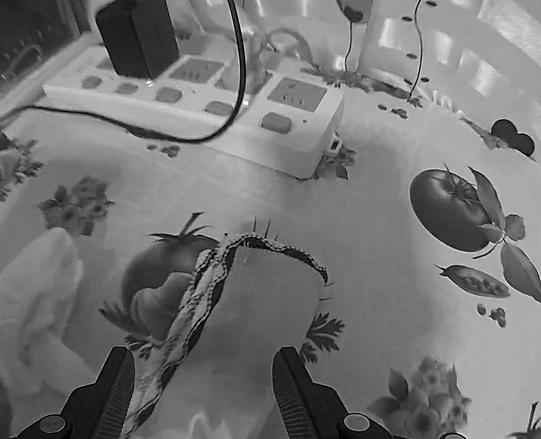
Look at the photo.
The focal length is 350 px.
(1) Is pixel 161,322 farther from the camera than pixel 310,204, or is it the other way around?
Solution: Pixel 310,204.
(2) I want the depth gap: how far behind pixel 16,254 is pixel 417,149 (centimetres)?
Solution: 5.1 cm.
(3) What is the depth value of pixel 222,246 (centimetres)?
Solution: 13.1 cm.
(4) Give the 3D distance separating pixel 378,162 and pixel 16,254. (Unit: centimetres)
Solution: 21.7 cm.
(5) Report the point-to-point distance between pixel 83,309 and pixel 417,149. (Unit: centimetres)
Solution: 21.3 cm.
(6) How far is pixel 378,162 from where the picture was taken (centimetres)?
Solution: 19.9 cm.
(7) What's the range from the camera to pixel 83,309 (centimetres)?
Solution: 14.3 cm.
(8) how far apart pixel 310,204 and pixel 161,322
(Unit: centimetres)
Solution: 9.4 cm.
